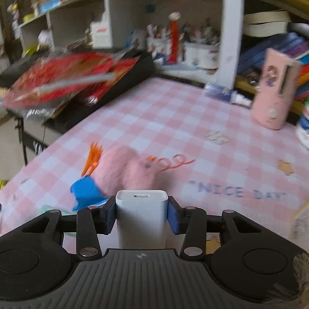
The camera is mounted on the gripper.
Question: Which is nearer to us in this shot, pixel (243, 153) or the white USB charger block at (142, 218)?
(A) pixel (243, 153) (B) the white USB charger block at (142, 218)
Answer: B

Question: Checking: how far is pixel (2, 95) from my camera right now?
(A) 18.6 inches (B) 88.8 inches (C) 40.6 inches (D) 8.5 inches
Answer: A

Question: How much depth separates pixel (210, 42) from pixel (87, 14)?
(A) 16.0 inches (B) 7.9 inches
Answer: B

